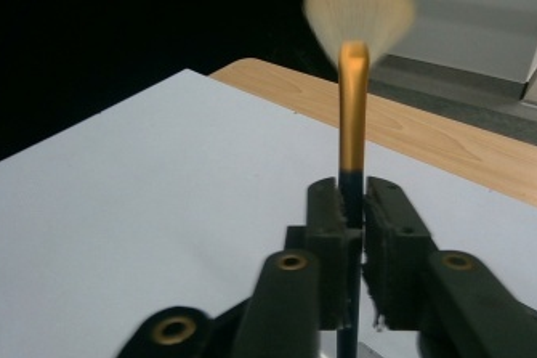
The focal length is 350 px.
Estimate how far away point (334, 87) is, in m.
0.431
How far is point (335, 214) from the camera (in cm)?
8.6
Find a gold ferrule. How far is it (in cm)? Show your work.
Location: (353, 60)
Endpoints: (354, 42), (354, 170)
Apparent size = 170 - 42 = 128 px
Real size: about 3.3 cm
Depth = focal length * real size / apparent size = 350 * 3.3 / 128 = 9.0 cm
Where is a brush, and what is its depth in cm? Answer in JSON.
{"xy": [358, 26], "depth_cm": 9.0}
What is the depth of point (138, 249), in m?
0.250
